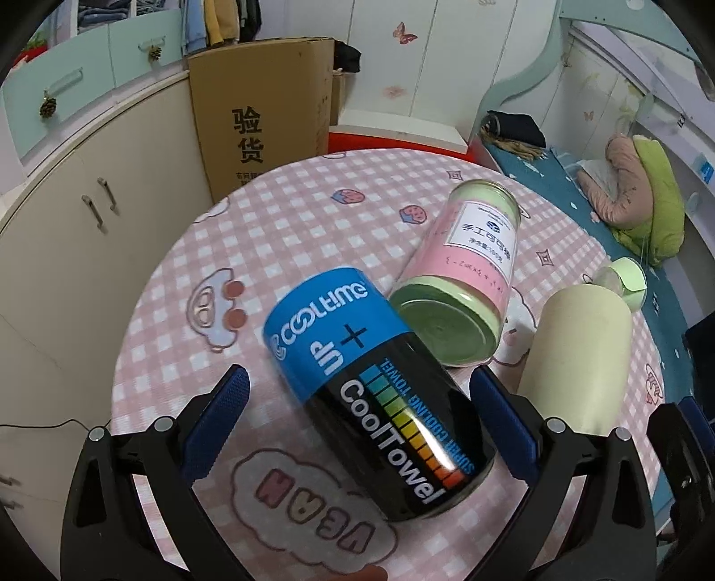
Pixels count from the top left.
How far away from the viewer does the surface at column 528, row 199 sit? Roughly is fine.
0.32 m.

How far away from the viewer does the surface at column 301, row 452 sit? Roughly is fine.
0.13 m.

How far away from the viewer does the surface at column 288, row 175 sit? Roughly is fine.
0.28 m.

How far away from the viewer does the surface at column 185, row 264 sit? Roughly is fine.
0.20 m.

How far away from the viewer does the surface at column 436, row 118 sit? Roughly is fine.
1.31 m.

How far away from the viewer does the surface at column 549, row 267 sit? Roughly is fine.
0.24 m.

